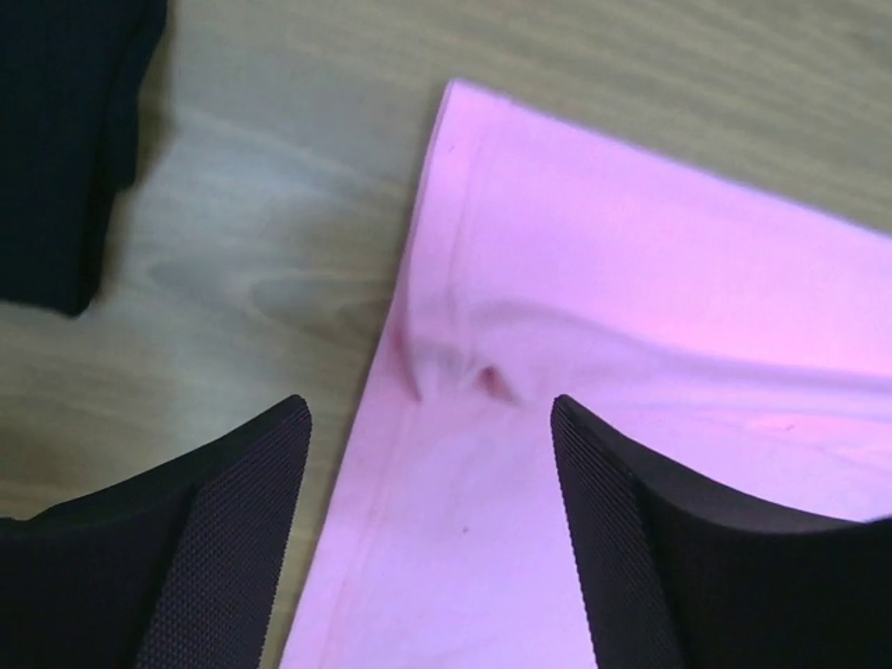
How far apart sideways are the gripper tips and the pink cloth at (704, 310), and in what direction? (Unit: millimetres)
right: 119mm
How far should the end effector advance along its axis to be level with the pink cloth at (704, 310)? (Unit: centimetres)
8.1cm
